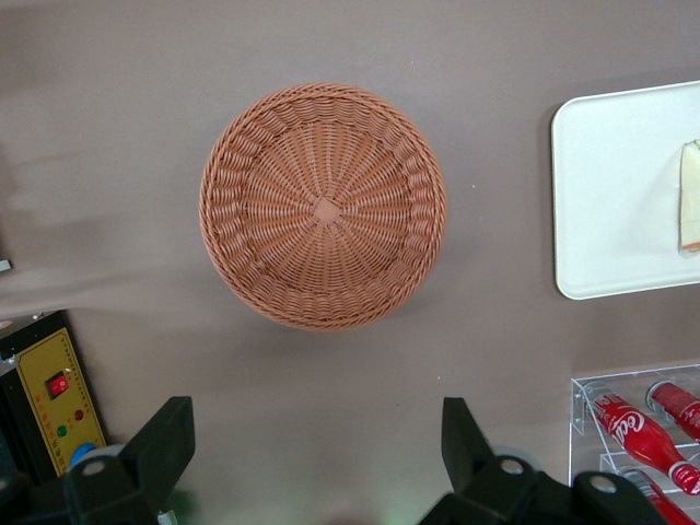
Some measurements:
[request] At what distance from the camera does the basket at x=324, y=205 appear?
[reply] 54.3 cm.
[request] At what distance from the camera does the tray at x=613, y=197 appear?
[reply] 56.4 cm.
[request] At what distance from the camera does the spot at pixel x=560, y=396 appear?
[reply] 63.0 cm.
[request] At what distance from the camera does the spot at pixel x=313, y=15 appear?
[reply] 50.9 cm.
[request] At what distance from the camera does the spot at pixel x=111, y=146 appear?
[reply] 53.6 cm.
[request] At what distance from the camera does the spot at pixel x=219, y=396 appear?
[reply] 61.7 cm.
[request] Estimate depth: the spot at pixel x=172, y=467.
[reply] 13.1 cm.
[request] Distance of the tray at x=613, y=197 relative to the spot at pixel x=681, y=439?
[reply] 36.9 cm.
